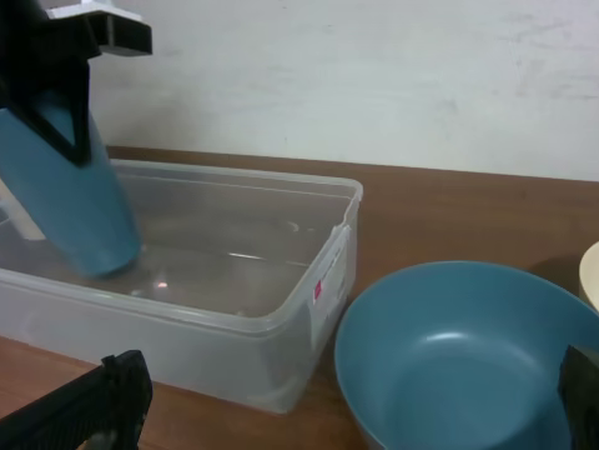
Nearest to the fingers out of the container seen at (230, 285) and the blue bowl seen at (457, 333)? the blue bowl
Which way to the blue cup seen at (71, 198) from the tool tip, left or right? left
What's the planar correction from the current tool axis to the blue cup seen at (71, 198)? 23 cm left; 5 cm down
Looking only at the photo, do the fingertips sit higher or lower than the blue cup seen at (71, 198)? lower
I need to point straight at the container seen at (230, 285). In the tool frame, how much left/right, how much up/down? 11 cm left; 15 cm down
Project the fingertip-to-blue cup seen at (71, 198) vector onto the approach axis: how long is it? 24 cm
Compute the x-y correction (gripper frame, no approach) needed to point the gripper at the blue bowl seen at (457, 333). 9 cm right; 14 cm down
